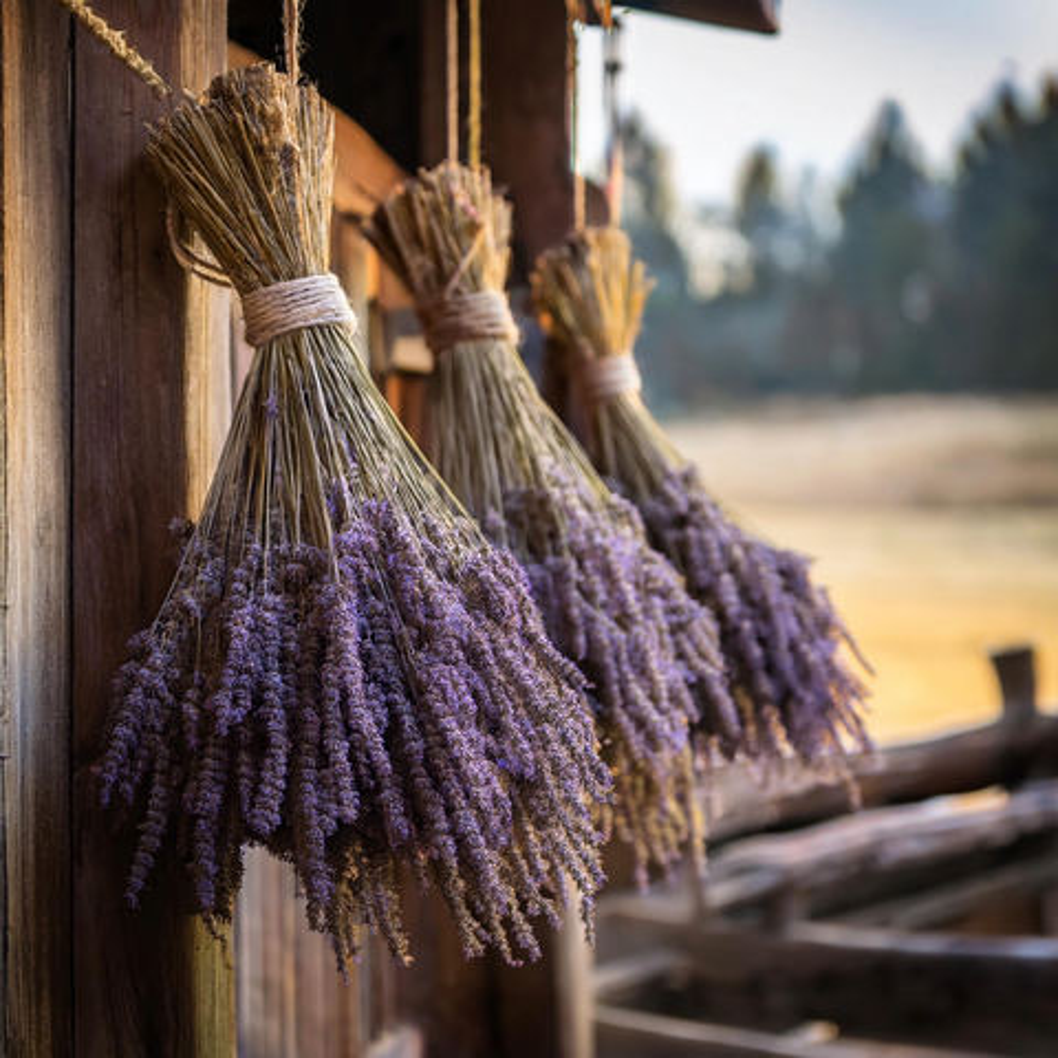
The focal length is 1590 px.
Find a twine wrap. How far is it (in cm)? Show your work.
Pixel: (296, 307)
Endpoints: (247, 318), (344, 298)
Size in pixels = √((344 − 247)² + (318 − 298)²) = 99 px
Physical size ≈ 4.8 cm
Distance from the camera = focal length × physical size ÷ size in pixels = 1590 × 4.8 ÷ 99 = 77.1 cm
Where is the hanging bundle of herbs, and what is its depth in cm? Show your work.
Pixel: (342, 607)
Endpoints: (217, 84), (402, 957)
Size in pixels = √((402 − 217)² + (957 − 84)²) = 892 px
Physical size ≈ 40.4 cm
Distance from the camera = focal length × physical size ÷ size in pixels = 1590 × 40.4 ÷ 892 = 72.0 cm
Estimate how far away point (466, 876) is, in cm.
70.1
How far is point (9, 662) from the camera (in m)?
0.748
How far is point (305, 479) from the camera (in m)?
0.754
